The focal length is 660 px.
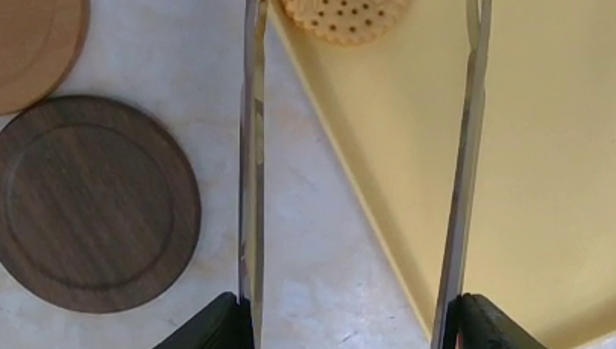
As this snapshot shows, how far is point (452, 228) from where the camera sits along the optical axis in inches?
10.46

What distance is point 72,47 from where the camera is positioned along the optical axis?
0.861 feet

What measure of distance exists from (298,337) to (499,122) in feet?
0.406

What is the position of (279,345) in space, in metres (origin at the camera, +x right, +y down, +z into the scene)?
(-0.012, 0.074, 0.282)

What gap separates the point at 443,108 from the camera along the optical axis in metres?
0.258

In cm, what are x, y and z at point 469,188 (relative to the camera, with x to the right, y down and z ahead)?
(6.6, 0.6, 26.3)

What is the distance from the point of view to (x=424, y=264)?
0.269 meters

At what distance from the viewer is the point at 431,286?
0.888ft

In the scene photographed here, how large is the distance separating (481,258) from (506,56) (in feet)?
0.268

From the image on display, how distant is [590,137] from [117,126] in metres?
0.188

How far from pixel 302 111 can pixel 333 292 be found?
7.7cm

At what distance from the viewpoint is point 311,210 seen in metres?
0.271

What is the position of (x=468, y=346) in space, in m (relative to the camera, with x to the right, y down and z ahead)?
(0.033, 0.035, 0.131)

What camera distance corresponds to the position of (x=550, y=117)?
0.256 meters

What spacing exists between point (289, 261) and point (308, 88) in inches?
2.87

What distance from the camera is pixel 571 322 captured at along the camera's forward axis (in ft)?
0.881

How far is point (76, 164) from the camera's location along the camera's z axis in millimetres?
270

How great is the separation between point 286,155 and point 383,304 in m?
0.075
